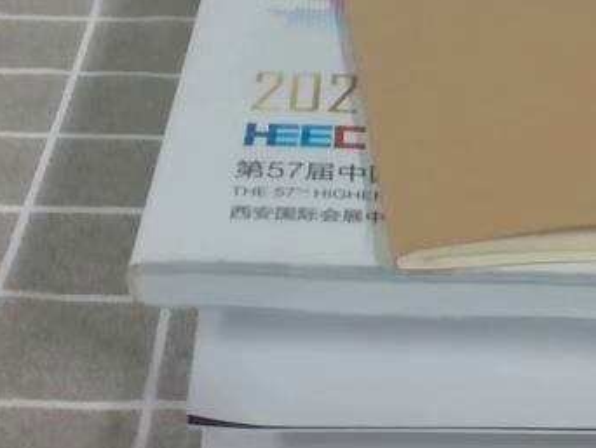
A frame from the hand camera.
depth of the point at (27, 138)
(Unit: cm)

Roughly 36.4 cm from the viewpoint.

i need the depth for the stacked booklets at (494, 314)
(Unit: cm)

Estimated at 24.7 cm.

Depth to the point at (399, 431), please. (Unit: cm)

Its depth is about 24.4 cm.

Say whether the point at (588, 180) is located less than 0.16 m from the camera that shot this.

No

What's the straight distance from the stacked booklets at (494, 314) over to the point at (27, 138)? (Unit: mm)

Approximately 187 mm.

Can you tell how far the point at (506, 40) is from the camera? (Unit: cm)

Roughly 30.6 cm from the viewpoint.

